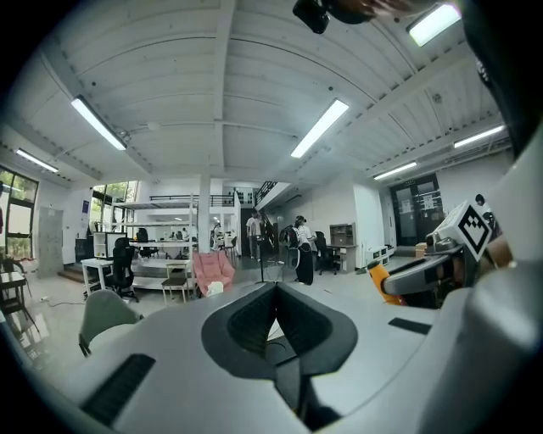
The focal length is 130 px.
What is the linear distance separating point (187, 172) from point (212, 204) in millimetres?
3701

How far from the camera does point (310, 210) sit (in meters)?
4.82

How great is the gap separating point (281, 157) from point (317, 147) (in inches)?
32.98

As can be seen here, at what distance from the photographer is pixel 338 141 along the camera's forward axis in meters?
2.04

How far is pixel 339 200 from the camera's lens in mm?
3645

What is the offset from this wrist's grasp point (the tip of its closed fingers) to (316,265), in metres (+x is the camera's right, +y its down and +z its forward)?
(1.252, 1.355, 3.491)

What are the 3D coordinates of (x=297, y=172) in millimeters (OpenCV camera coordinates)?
(646, -1305, 3489)

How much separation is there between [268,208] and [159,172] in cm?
414.0

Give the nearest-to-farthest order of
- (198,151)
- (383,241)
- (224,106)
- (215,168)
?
1. (224,106)
2. (198,151)
3. (215,168)
4. (383,241)

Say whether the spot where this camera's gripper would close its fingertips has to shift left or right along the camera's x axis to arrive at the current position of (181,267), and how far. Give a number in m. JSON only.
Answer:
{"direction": "left", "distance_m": 1.703}

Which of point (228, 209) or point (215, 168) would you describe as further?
point (228, 209)

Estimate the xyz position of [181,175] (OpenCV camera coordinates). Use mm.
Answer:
(-2286, -1049, 2668)

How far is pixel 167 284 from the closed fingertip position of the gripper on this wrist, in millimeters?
2498

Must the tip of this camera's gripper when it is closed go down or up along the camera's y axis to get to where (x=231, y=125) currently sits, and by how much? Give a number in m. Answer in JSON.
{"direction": "up", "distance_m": 1.558}

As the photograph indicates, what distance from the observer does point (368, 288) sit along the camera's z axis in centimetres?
201.0

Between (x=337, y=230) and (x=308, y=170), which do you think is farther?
(x=337, y=230)

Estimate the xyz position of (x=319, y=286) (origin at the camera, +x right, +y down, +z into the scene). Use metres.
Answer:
(0.971, 1.466, 2.518)

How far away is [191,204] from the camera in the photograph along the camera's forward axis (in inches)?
85.31

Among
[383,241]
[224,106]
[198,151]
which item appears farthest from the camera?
[383,241]

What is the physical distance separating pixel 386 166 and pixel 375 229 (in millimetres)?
1876

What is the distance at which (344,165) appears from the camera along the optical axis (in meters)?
3.12

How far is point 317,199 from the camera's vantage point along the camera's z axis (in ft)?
14.65

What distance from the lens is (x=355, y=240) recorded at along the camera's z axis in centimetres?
317.1

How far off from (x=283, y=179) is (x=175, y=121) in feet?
9.10

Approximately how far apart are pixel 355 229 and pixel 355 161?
181.9 centimetres

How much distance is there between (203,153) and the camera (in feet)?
7.78
